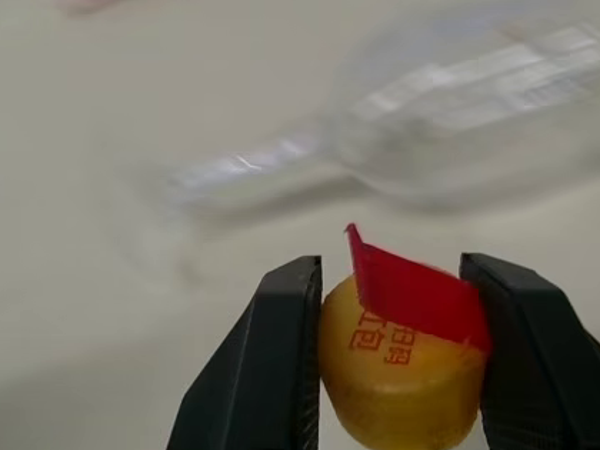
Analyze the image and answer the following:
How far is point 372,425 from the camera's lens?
0.253 feet

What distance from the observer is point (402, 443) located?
7.8cm

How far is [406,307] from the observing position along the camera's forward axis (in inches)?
3.15

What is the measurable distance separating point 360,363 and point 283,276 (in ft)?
0.060

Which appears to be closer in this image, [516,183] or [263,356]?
[263,356]

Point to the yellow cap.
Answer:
[399, 372]

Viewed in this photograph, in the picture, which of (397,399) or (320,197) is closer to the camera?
(397,399)

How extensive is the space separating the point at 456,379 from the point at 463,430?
10mm

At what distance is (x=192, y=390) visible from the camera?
2.69 inches

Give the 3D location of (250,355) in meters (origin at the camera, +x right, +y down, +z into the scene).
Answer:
(-0.006, 0.016, 0.068)

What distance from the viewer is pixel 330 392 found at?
81 millimetres

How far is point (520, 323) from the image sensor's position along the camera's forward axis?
0.070 meters

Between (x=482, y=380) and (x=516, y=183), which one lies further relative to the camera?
(x=516, y=183)

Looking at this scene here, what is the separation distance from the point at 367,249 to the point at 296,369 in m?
0.031

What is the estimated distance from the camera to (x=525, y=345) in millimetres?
68

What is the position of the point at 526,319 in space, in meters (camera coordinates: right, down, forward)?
(0.029, 0.012, 0.070)

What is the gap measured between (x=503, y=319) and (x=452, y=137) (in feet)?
0.590

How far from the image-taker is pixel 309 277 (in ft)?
0.275
